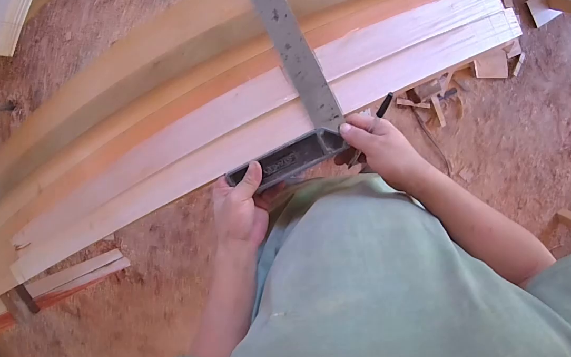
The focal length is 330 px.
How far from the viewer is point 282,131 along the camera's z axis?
1.499ft

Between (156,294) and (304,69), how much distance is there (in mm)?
1446

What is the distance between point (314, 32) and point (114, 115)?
1.162ft

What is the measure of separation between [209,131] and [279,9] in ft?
0.658

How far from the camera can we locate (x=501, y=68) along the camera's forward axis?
1.172m

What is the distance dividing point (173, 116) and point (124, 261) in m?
1.252

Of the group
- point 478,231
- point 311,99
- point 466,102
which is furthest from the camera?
point 466,102

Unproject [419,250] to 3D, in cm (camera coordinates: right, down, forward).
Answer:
(13.5, 7.4, 30.3)

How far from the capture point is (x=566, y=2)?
1013mm

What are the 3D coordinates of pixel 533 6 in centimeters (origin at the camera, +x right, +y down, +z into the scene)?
(120.4, -83.7, 106.7)

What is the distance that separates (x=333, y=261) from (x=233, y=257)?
0.561 ft

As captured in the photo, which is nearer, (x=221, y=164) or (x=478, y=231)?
(x=478, y=231)

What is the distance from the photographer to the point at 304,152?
463mm

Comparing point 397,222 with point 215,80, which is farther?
point 215,80

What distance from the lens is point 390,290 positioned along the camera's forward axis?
0.258 metres

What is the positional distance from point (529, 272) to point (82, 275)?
4.589ft

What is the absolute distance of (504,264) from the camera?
32.5 cm

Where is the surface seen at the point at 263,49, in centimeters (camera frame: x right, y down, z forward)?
(-3.6, -19.5, 46.7)

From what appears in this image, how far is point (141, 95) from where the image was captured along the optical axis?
1.556ft

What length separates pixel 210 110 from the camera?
45.4cm

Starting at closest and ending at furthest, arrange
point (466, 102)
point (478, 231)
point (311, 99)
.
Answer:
1. point (478, 231)
2. point (311, 99)
3. point (466, 102)

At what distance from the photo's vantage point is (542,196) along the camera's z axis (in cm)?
132.6

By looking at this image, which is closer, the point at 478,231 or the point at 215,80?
the point at 478,231
